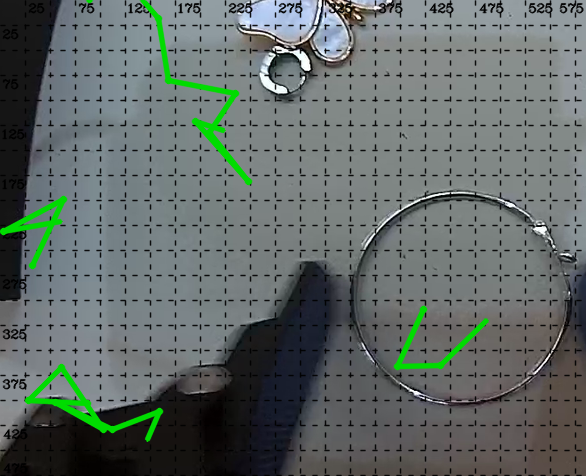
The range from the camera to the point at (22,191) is 6.2 inches.
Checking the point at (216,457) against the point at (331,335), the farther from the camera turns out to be the point at (331,335).
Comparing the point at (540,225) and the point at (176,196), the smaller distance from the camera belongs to the point at (540,225).
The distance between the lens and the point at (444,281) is 4.7 inches.
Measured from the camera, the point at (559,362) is 4.4 inches away.
